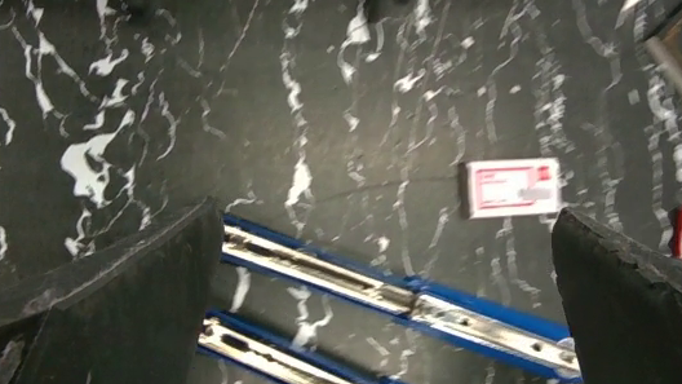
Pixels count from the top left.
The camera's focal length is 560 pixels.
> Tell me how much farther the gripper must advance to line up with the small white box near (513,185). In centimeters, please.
14.5 centimeters.
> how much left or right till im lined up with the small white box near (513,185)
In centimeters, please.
Right: 8.7 centimeters.
